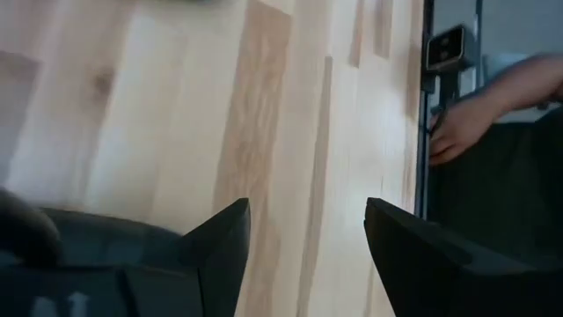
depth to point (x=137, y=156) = 21.3 cm
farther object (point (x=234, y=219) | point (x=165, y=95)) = point (x=165, y=95)
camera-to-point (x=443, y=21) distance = 40.1 cm
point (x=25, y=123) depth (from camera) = 18.5 cm
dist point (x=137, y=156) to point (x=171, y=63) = 7.9 cm
